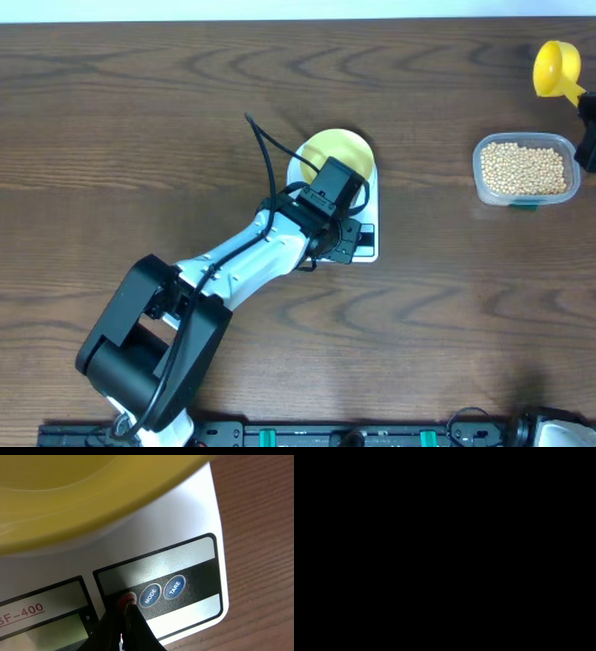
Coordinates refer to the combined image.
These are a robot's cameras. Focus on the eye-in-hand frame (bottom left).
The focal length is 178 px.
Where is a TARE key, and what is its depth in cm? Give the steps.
Location: (175, 587)
Edge pixels: (164, 597), (184, 577)
Size in the image = sqrt((184 - 164)^2 + (597 - 577)^2) = 28 px
True size ≈ 1.6 cm
Depth = focal length * true size / size in the image = 178 * 1.6 / 28 = 10.2 cm
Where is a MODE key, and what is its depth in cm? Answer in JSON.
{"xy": [150, 596], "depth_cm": 9.7}
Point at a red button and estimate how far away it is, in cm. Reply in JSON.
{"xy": [127, 598], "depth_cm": 9.4}
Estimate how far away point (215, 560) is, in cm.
9.9
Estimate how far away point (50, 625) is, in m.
0.090
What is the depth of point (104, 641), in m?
0.059
